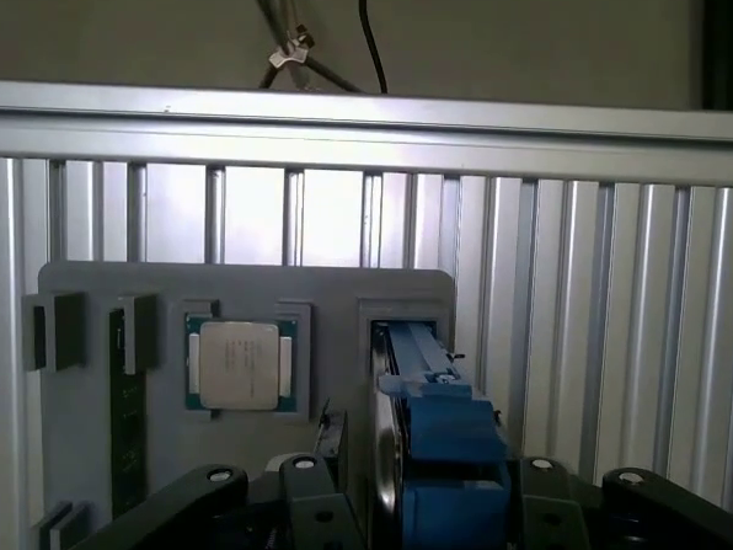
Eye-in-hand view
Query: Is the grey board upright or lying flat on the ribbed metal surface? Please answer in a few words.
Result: Lying flat
Query: Is the spot @ <422, 389> nearer to the point the photo was taken from than the surface at <705, 492>? Return JSON.
Result: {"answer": true}
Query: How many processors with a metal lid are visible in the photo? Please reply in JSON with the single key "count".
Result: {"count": 1}
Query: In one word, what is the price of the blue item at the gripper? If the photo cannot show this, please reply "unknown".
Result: Unknown
